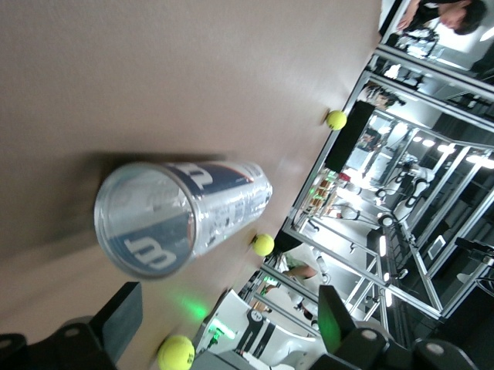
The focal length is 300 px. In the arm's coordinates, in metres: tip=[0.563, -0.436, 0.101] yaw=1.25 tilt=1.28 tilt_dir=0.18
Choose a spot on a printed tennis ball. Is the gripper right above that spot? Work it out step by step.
Printed tennis ball: at (175, 352)
Spot straight below the gripper: (86, 207)
Offset right in the picture ≈ -0.094 m, after correcting for the viewing angle (in raw pixels, the point is right of the landing spot)
Offset up in the picture ≈ -0.427 m
Picture right, in the arm's axes = (cos(yaw), sin(yaw)) = (cos(1.25), sin(1.25)) = (0.315, 0.949)
Picture up, in the arm's axes = (-sin(yaw), cos(yaw)) = (-0.949, 0.315)
Move = offset right × picture right + offset up × picture up = -0.094 × (0.315, 0.949) + (-0.427) × (-0.949, 0.315) = (0.376, -0.224) m
Target = tip + move = (0.563, -0.436) + (0.376, -0.224) = (0.939, -0.660) m
Distance to move = √(0.376² + (-0.224)²) = 0.438 m
Lined up (within 0.02 m)? 0.438 ≥ 0.02, so no
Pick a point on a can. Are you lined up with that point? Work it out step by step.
Can: at (162, 215)
Spot straight below the gripper: (86, 207)
Offset right in the picture ≈ 0.023 m
Offset up in the picture ≈ -0.016 m
Picture right, in the arm's axes = (cos(yaw), sin(yaw)) = (cos(1.25), sin(1.25)) = (0.315, 0.949)
Picture up, in the arm's axes = (-sin(yaw), cos(yaw)) = (-0.949, 0.315)
Move = offset right × picture right + offset up × picture up = 0.023 × (0.315, 0.949) + (-0.016) × (-0.949, 0.315) = (0.022, 0.017) m
Target = tip + move = (0.563, -0.436) + (0.022, 0.017) = (0.585, -0.419) m
Distance to move = √(0.022² + 0.017²) = 0.028 m
Lined up (within 0.02 m)? 0.028 ≥ 0.02, so no
